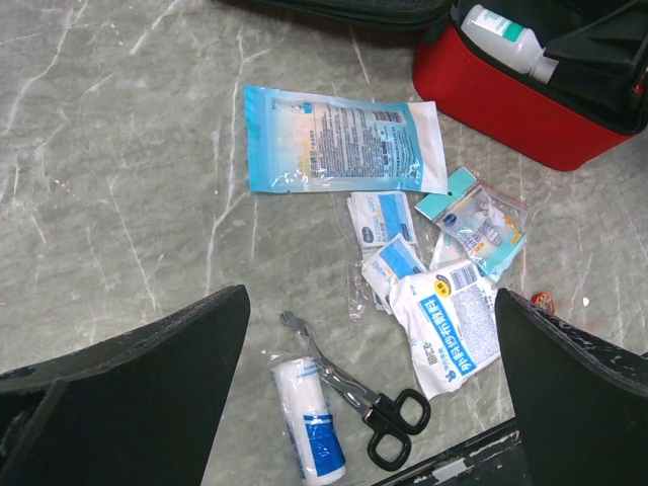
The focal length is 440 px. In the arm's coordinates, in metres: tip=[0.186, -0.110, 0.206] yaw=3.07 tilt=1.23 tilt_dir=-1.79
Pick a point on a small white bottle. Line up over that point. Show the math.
Small white bottle: at (497, 34)
Going straight down, the gripper lands at: (273, 344)
Error right in the image ≈ 0.176 m
Error up in the image ≈ 0.299 m
Image right, in the arm's axes = (cos(yaw), sin(yaw)) = (cos(3.07), sin(3.07)) = (-0.997, 0.072)
Image up, in the arm's axes = (-sin(yaw), cos(yaw)) = (-0.072, -0.997)
Move = error right × image right + error up × image up = 0.176 × (-0.997, 0.072) + 0.299 × (-0.072, -0.997) = (-0.197, -0.285) m
New position = tip + move = (0.186, -0.110) + (-0.197, -0.285) = (-0.011, -0.395) m
Distance to move = √((-0.197)² + (-0.285)²) = 0.346 m
Lined up before moving (within 0.02 m)? 0.346 ≥ 0.02, so no
